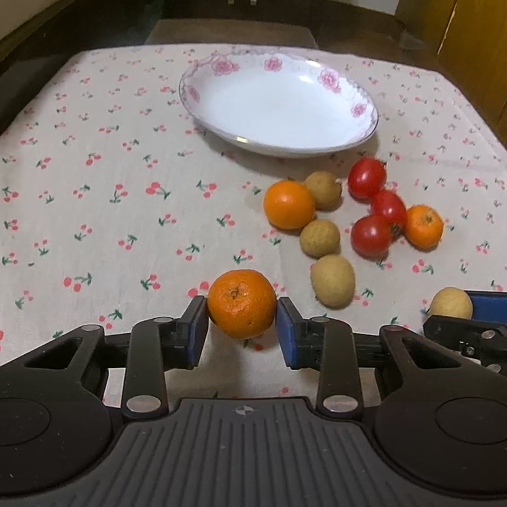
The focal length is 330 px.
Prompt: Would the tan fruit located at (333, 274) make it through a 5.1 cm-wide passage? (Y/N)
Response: Y

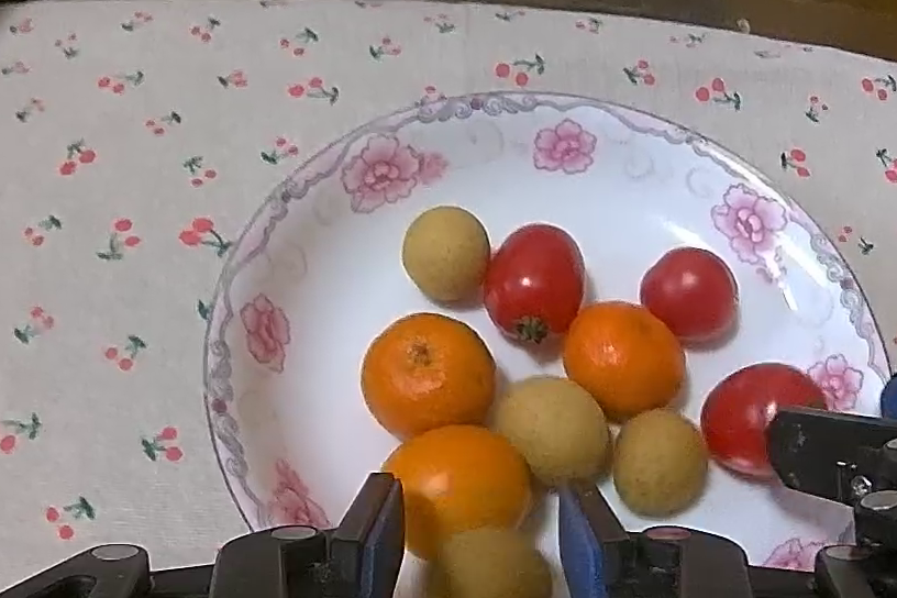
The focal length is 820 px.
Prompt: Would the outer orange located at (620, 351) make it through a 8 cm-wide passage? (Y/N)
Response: Y

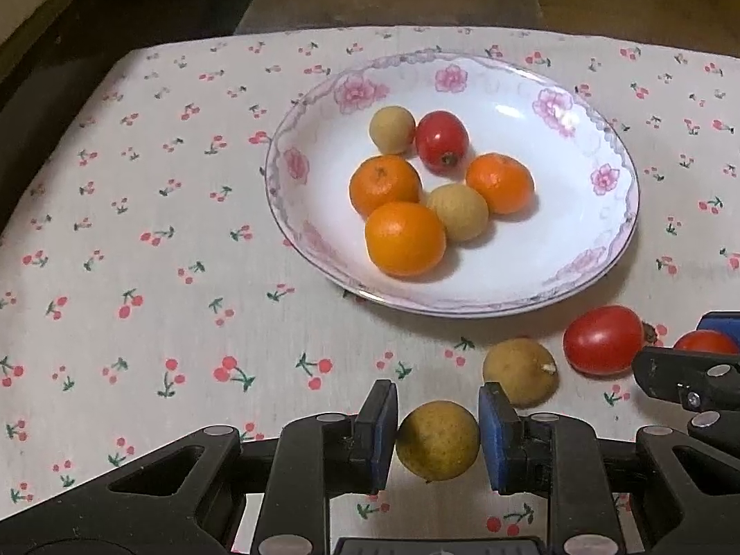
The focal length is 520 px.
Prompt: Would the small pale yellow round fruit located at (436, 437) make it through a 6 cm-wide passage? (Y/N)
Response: Y

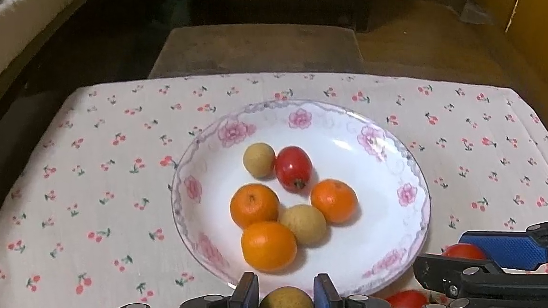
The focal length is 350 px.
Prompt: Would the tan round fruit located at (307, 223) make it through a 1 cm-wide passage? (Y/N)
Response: N

